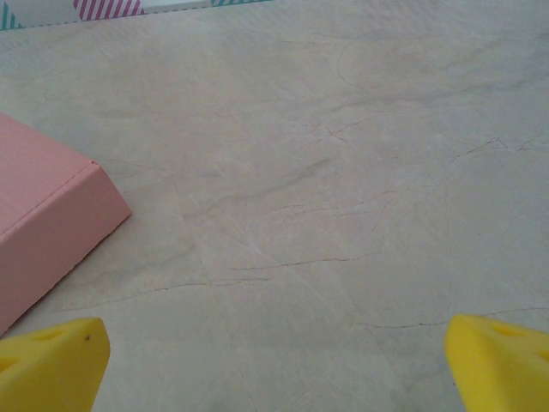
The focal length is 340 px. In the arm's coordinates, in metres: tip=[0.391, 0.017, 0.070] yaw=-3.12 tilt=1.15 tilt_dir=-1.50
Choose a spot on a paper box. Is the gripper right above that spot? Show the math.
Paper box: at (62, 205)
Going straight down, the gripper lands at: (292, 382)
Gap right in the image ≈ -0.106 m
Gap up in the image ≈ 0.073 m
Image right, in the arm's axes = (cos(yaw), sin(yaw)) = (cos(-3.12), sin(-3.12)) = (-1.000, -0.022)
Image up, in the arm's axes = (-sin(yaw), cos(yaw)) = (0.022, -1.000)
Move = gap right × image right + gap up × image up = -0.106 × (-1.000, -0.022) + 0.073 × (0.022, -1.000) = (0.108, -0.071) m
Goal = tip + move = (0.391, 0.017) + (0.108, -0.071) = (0.499, -0.054) m
Length of the move = √(0.108² + (-0.071)²) = 0.129 m
Lined up (within 0.02 m)? 0.129 ≥ 0.02, so no
